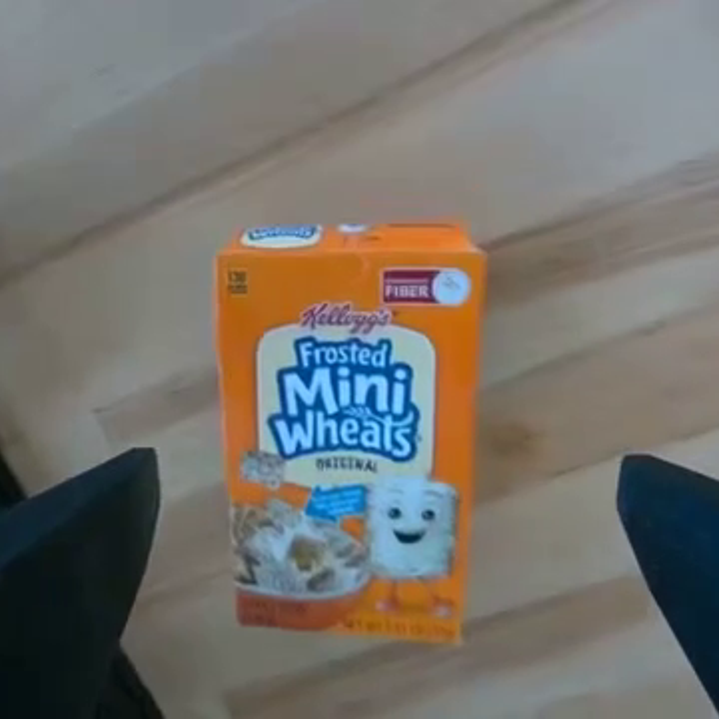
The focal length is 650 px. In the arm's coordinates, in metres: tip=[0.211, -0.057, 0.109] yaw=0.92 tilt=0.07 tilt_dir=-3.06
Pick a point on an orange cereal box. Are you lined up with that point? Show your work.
Orange cereal box: pixel (348, 432)
Going straight down, the gripper lands at: (384, 363)
Error right in the image ≈ -0.009 m
Error up in the image ≈ -0.021 m
Image right, in the arm's axes = (cos(yaw), sin(yaw)) = (cos(0.92), sin(0.92)) = (0.606, 0.796)
Image up, in the arm's axes = (-sin(yaw), cos(yaw)) = (-0.796, 0.606)
Move = error right × image right + error up × image up = -0.009 × (0.606, 0.796) + (-0.021) × (-0.796, 0.606) = (0.011, -0.020) m
New position = tip + move = (0.211, -0.057) + (0.011, -0.020) = (0.222, -0.077) m
Distance to move = √(0.011² + (-0.020)²) = 0.023 m
Lined up (within 0.02 m)? 0.023 ≥ 0.02, so no
